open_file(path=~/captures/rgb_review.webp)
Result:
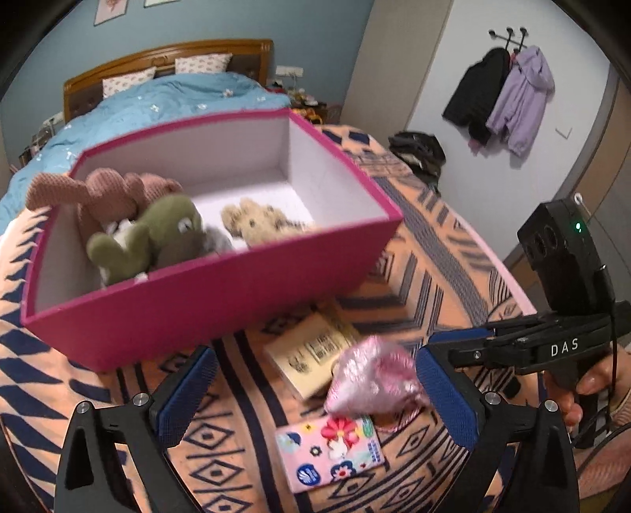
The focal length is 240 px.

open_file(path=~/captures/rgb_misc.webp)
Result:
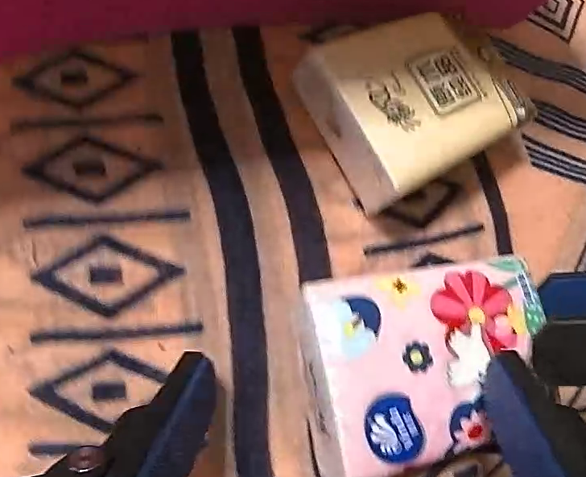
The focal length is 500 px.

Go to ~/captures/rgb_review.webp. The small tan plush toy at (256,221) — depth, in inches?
around 9.3 in
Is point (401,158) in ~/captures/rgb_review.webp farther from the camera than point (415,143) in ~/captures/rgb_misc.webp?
yep
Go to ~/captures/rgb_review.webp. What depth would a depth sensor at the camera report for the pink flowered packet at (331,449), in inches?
around 5.5 in
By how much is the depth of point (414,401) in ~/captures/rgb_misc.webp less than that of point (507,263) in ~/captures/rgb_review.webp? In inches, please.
39.9 in
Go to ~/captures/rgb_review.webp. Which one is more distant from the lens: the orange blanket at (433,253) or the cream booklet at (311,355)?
the orange blanket
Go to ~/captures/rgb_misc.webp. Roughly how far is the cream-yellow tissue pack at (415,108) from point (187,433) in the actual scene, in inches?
around 4.4 in
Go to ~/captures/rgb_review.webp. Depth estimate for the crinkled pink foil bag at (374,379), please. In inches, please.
around 6.0 in
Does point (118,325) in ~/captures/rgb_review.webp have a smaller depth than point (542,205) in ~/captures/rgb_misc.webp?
yep
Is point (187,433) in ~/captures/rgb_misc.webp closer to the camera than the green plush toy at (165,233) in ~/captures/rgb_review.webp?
yep
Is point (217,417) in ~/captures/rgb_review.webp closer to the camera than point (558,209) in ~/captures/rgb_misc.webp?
yep
